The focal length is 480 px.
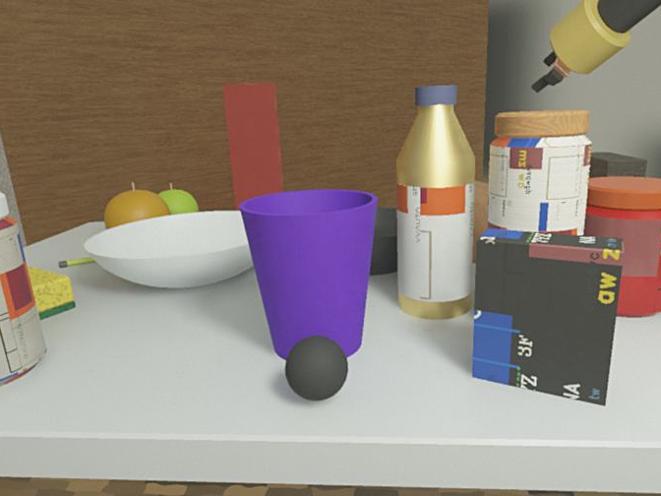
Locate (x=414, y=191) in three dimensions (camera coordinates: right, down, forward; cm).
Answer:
(6.2, -4.1, 35.0)

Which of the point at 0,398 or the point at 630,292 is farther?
the point at 630,292

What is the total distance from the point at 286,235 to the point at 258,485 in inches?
55.14

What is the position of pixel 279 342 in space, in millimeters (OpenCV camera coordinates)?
(-33, 63, 320)

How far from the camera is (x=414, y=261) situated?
0.36 meters

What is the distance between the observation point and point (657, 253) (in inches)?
13.11

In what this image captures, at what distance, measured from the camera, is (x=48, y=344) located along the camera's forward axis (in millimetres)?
368

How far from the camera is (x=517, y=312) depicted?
26.4 centimetres

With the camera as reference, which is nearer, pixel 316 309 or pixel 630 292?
pixel 316 309

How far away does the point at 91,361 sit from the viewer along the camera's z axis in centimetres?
33.9

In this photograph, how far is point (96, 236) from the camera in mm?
501

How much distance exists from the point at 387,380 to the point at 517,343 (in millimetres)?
80

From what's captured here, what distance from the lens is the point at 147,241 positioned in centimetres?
55.5

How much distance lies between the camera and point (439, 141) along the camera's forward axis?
0.34m

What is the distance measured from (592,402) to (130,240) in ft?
1.54

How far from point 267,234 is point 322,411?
105mm
